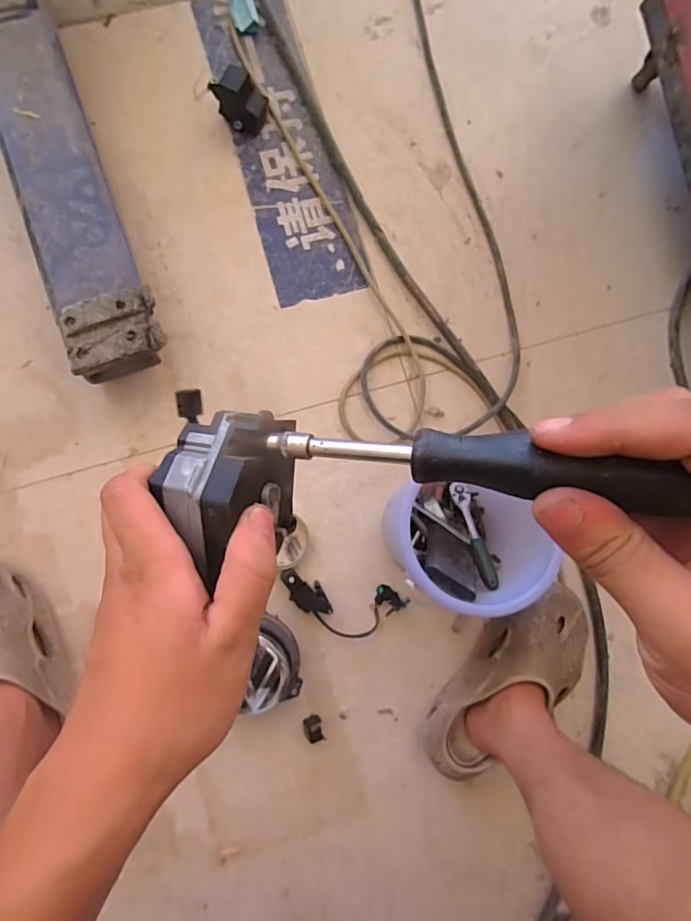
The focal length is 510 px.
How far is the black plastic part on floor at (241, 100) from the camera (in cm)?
75.5
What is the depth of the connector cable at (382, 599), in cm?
70.9
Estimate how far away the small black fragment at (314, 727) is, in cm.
70.0
